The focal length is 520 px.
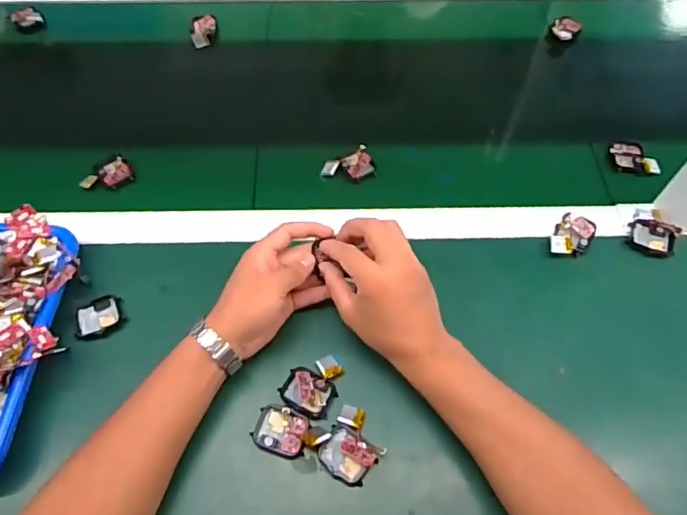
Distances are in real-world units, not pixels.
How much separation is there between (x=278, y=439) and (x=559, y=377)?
0.855ft

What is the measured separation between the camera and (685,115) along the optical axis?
0.811 m

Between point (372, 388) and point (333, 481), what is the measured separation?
0.086m

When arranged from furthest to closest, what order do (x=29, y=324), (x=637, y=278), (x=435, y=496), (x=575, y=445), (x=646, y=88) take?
(x=646, y=88)
(x=637, y=278)
(x=29, y=324)
(x=435, y=496)
(x=575, y=445)

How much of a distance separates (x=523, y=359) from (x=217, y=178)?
388mm

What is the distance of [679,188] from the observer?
51.8cm

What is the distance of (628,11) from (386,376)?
72.2cm

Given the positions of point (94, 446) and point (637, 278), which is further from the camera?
point (637, 278)

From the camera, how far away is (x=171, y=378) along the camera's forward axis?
42.0 cm

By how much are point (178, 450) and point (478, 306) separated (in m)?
0.306

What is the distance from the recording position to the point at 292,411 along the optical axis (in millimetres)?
454

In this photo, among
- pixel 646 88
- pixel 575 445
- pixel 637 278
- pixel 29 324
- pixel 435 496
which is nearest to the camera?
pixel 575 445

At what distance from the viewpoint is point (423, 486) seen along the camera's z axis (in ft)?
1.409

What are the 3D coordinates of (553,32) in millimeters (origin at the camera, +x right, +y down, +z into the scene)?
(292, -312, 717)

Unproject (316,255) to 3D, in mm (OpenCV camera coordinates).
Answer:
(-25, -2, 480)

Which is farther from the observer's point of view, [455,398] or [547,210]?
[547,210]

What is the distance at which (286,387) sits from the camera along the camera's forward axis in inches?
18.25

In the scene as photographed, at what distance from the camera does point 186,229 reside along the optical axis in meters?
0.589

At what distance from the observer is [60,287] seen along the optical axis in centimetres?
49.0

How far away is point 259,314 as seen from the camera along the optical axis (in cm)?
44.7

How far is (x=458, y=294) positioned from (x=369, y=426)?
0.160 metres

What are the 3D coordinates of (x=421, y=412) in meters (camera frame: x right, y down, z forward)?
(0.069, 0.138, 0.460)
